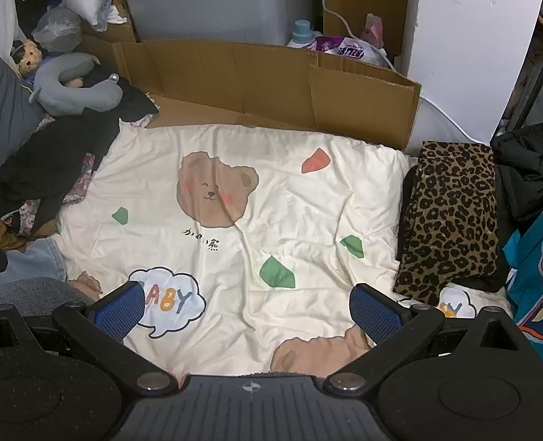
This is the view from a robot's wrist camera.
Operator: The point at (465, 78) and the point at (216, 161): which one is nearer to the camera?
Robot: the point at (465, 78)
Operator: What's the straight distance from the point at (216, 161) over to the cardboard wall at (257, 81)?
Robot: 9.1 inches
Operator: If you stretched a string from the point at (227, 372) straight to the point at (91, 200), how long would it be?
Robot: 21.2 inches
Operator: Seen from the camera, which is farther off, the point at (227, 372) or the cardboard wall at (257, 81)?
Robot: the cardboard wall at (257, 81)
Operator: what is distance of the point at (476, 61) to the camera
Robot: 19.4 inches
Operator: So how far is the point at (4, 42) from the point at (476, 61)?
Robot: 48.2 inches
